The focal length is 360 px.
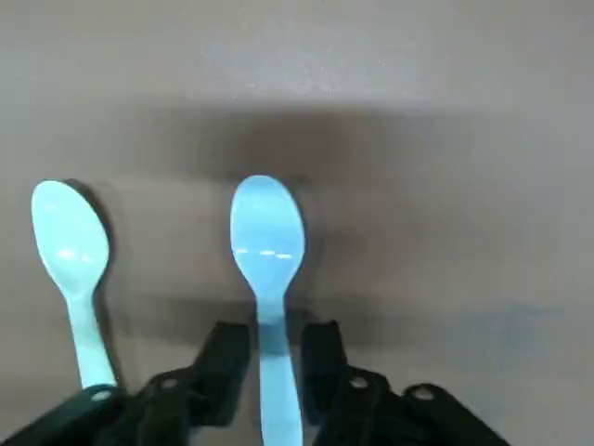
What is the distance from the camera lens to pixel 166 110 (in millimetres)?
149

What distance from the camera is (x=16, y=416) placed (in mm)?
199

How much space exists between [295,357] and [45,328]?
0.129m

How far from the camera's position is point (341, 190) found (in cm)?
15.5

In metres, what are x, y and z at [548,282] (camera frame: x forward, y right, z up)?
(0.162, 0.114, -0.026)

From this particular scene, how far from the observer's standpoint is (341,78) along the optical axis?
0.467 feet

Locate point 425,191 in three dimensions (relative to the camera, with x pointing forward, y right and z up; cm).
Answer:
(15.3, 5.4, 1.5)

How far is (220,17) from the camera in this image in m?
0.138

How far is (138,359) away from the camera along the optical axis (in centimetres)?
18.4

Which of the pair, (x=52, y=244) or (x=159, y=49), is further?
(x=52, y=244)

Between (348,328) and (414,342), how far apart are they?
0.033m

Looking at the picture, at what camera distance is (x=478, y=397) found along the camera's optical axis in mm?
181

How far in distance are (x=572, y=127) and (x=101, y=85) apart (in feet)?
0.631

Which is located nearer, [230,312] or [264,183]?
[264,183]

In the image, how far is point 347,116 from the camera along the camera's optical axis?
0.146 meters

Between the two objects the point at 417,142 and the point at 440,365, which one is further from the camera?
the point at 440,365

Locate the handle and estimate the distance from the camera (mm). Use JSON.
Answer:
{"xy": [276, 381], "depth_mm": 176}

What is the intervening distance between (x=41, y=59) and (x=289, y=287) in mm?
141
